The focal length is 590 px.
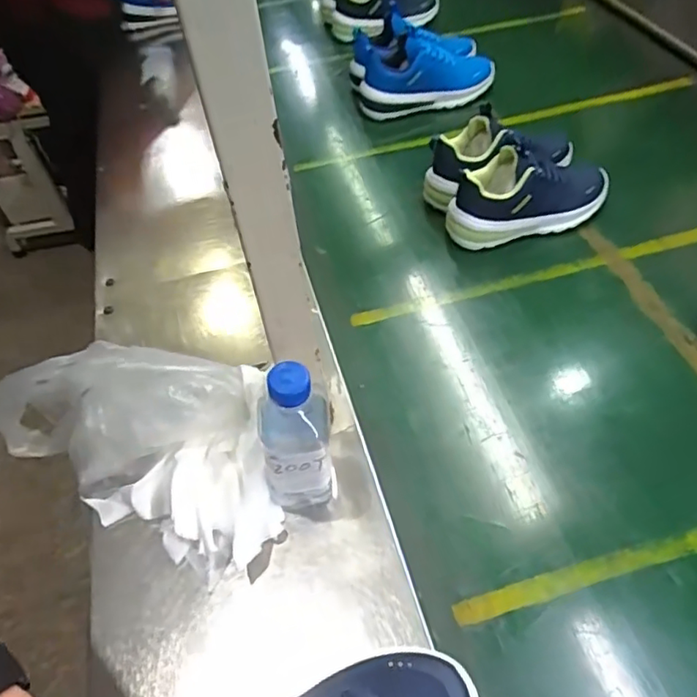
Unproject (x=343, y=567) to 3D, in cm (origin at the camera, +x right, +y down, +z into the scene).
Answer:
(-0.5, 18.7, 50.2)

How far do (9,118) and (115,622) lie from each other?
1455 mm

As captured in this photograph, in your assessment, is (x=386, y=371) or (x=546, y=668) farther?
(x=386, y=371)

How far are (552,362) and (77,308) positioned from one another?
1.369m

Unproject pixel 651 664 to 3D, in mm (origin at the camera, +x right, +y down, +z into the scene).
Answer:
(239, 248, 461)

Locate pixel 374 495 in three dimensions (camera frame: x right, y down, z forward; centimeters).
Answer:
(2.4, 13.3, 53.2)

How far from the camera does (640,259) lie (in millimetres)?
741

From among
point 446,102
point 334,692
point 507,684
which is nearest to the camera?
point 334,692

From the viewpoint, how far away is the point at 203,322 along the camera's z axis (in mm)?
865

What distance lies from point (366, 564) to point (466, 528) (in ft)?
0.339

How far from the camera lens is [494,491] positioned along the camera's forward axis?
561 mm

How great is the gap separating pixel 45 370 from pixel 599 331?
2.094 feet

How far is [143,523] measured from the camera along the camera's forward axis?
0.549 meters

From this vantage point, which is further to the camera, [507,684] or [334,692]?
[507,684]

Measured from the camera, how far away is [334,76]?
1.137m

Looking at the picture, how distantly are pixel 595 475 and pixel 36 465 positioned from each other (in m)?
1.272

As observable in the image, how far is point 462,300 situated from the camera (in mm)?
720

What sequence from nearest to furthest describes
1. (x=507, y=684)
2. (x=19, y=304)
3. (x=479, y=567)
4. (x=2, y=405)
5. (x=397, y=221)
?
(x=507, y=684) → (x=479, y=567) → (x=2, y=405) → (x=397, y=221) → (x=19, y=304)

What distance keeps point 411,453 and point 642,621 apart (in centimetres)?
24.0

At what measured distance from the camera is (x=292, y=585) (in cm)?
49.7

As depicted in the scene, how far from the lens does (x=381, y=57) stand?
0.932 m

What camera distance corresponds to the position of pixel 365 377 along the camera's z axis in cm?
64.8
